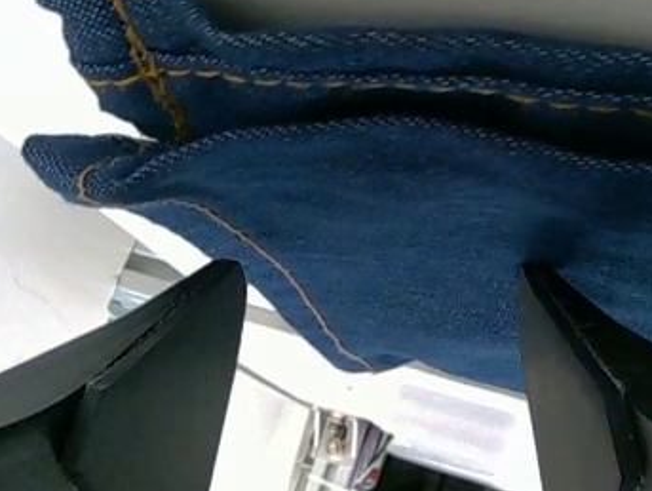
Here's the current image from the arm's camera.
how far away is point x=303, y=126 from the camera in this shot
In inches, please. About 4.3 in
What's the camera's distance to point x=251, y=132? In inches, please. About 4.5 in
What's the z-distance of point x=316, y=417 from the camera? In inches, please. About 23.2 in
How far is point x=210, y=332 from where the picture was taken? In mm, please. About 132 mm
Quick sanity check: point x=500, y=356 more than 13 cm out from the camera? Yes
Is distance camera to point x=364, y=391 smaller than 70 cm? Yes
